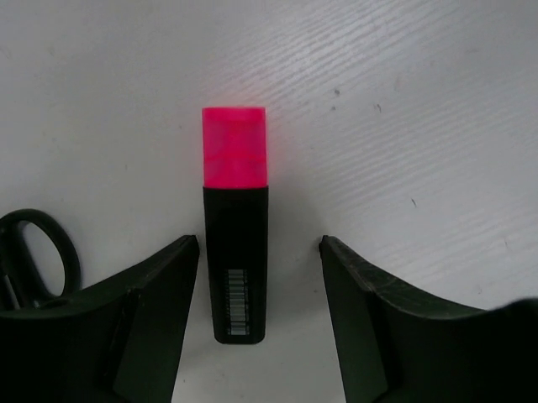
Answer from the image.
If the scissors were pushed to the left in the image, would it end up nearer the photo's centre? no
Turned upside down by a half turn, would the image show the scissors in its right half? yes
